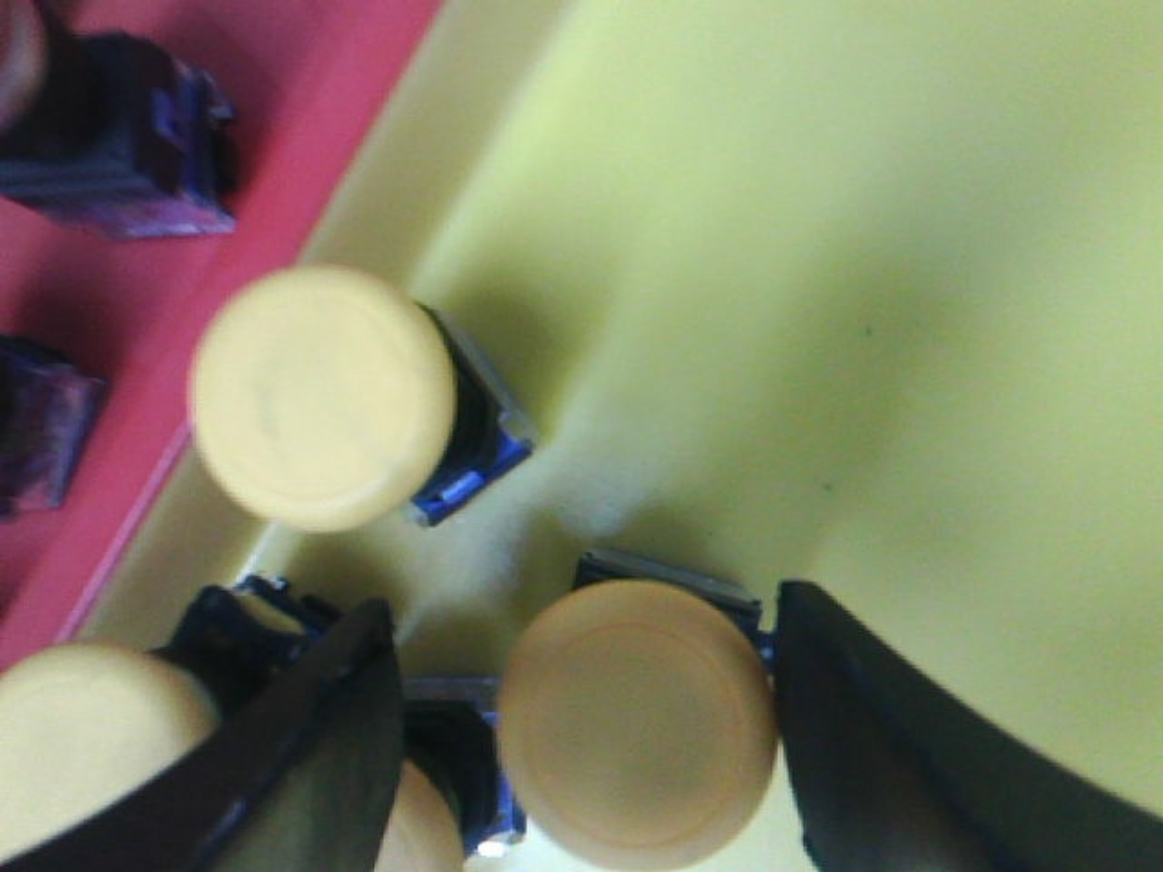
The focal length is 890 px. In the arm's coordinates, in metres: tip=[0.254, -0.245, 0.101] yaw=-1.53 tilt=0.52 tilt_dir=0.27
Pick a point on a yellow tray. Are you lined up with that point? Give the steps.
Yellow tray: at (805, 271)
Going straight down, the gripper lands at: (599, 660)
Offset right in the picture ≈ 0.038 m
Offset up in the picture ≈ 0.073 m
Picture right, in the arm's axes = (cos(yaw), sin(yaw)) = (cos(-1.53), sin(-1.53)) = (0.041, -0.999)
Picture up, in the arm's axes = (-sin(yaw), cos(yaw)) = (0.999, 0.041)
Move = offset right × picture right + offset up × picture up = 0.038 × (0.041, -0.999) + 0.073 × (0.999, 0.041) = (0.074, -0.035) m
Target = tip + move = (0.254, -0.245) + (0.074, -0.035) = (0.328, -0.280) m
Length of the move = √(0.074² + (-0.035)²) = 0.082 m
Lined up (within 0.02 m)? 0.082 ≥ 0.02, so no
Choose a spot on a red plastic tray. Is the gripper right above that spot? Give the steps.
Red plastic tray: at (337, 68)
Going straight down, the gripper lands at: (599, 660)
Offset right in the picture ≈ -0.053 m
Offset up in the picture ≈ 0.108 m
Picture right, in the arm's axes = (cos(yaw), sin(yaw)) = (cos(-1.53), sin(-1.53)) = (0.041, -0.999)
Picture up, in the arm's axes = (-sin(yaw), cos(yaw)) = (0.999, 0.041)
Move = offset right × picture right + offset up × picture up = -0.053 × (0.041, -0.999) + 0.108 × (0.999, 0.041) = (0.106, 0.057) m
Target = tip + move = (0.254, -0.245) + (0.106, 0.057) = (0.360, -0.188) m
Length of the move = √(0.106² + 0.057²) = 0.120 m
Lined up (within 0.02 m)? 0.120 ≥ 0.02, so no
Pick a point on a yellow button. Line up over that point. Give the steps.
Yellow button: at (324, 376)
Going straight down, the gripper lands at: (599, 660)
Offset right in the picture ≈ -0.037 m
Offset up in the picture ≈ 0.039 m
Picture right, in the arm's axes = (cos(yaw), sin(yaw)) = (cos(-1.53), sin(-1.53)) = (0.041, -0.999)
Picture up, in the arm's axes = (-sin(yaw), cos(yaw)) = (0.999, 0.041)
Move = offset right × picture right + offset up × picture up = -0.037 × (0.041, -0.999) + 0.039 × (0.999, 0.041) = (0.037, 0.039) m
Target = tip + move = (0.254, -0.245) + (0.037, 0.039) = (0.291, -0.206) m
Length of the move = √(0.037² + 0.039²) = 0.054 m
Lined up before moving (within 0.02 m)? 0.054 ≥ 0.02, so no
